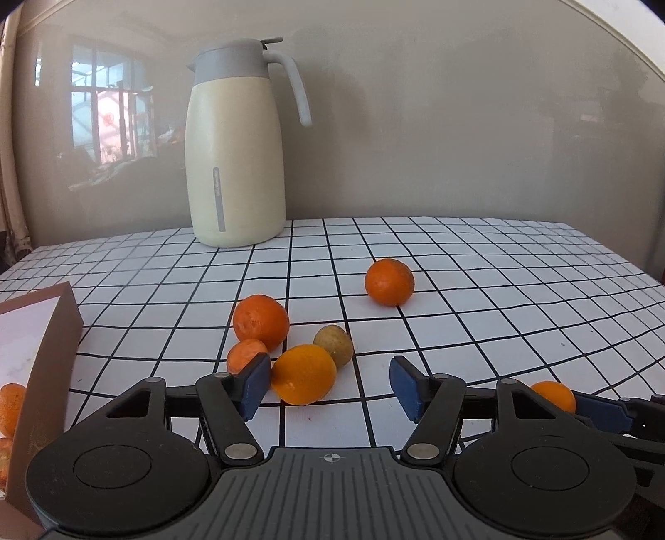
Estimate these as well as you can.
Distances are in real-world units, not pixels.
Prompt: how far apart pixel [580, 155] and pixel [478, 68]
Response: Around 31.4 cm.

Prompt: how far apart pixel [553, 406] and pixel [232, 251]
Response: Around 36.2 cm.

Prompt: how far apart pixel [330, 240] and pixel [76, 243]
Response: Around 46.9 cm.

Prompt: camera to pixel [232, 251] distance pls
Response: Estimated at 36.8 cm.

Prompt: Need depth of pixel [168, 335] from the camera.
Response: Approximately 22.1 cm.

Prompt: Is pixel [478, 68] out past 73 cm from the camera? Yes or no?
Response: No.

